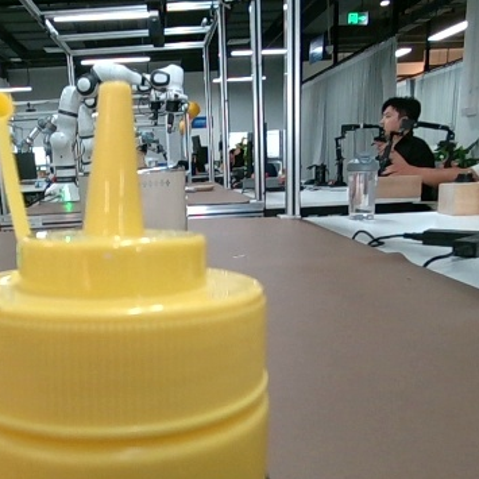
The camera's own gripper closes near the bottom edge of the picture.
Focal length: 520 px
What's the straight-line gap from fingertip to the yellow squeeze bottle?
9.3 cm
